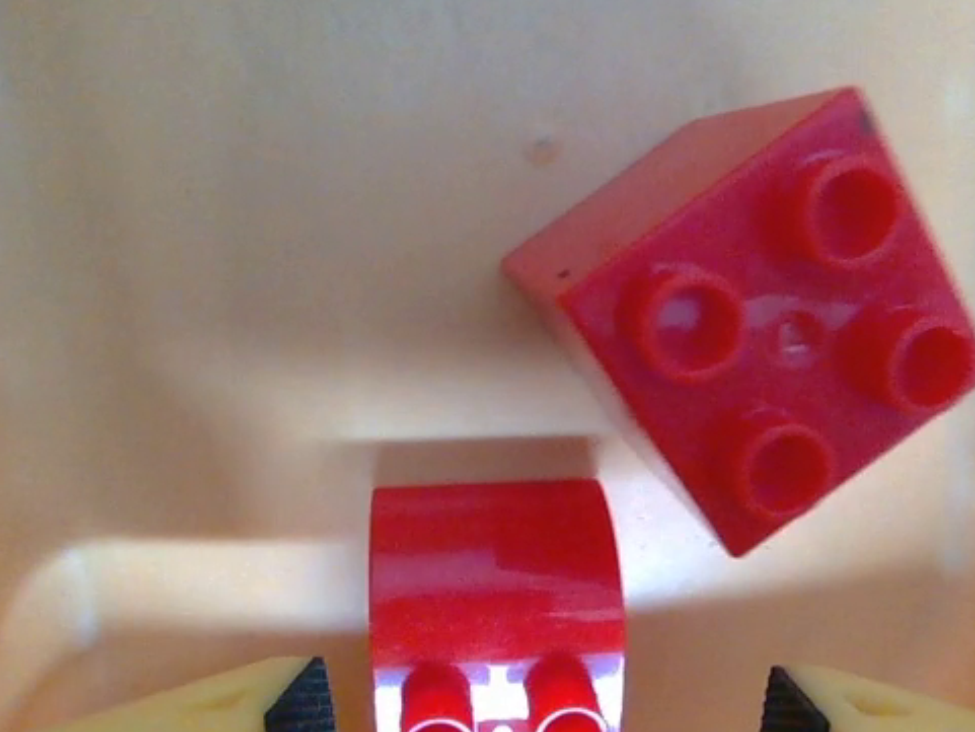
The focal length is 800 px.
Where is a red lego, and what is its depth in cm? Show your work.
Pixel: (751, 282)
Edges: (627, 404), (908, 199)
Apparent size = √((908 − 627)² + (404 − 199)²) = 348 px
Actual size ≈ 2.9 cm
Distance = focal length × actual size ÷ apparent size = 800 × 2.9 ÷ 348 = 6.7 cm
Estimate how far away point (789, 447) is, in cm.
7.4
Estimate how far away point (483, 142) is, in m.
0.100
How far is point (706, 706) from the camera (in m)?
0.127
